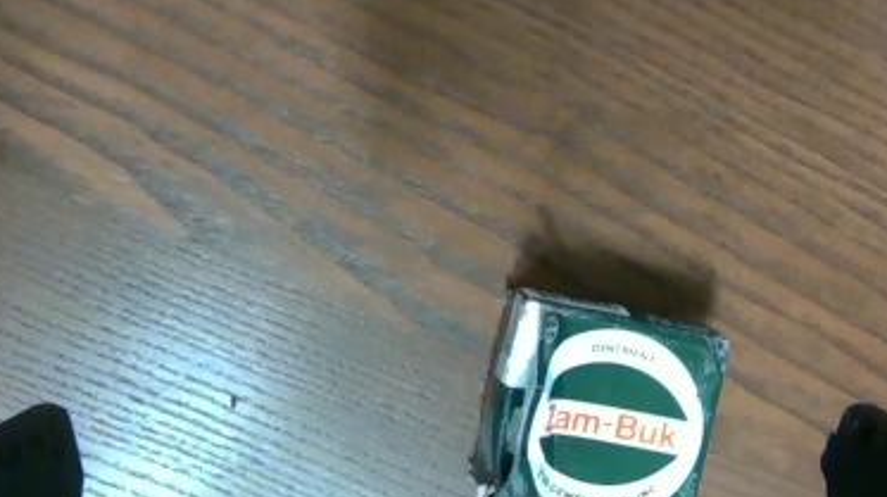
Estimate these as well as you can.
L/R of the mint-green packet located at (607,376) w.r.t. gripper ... right
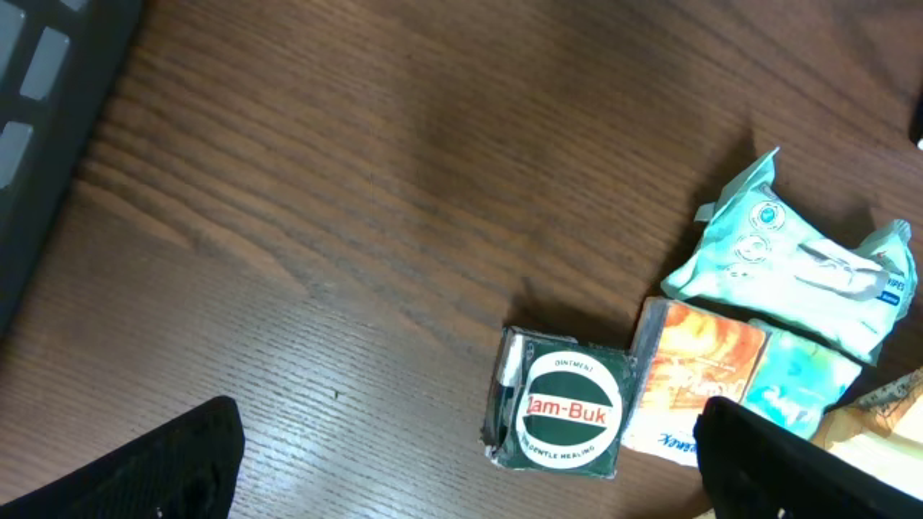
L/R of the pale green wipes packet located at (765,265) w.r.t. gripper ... right
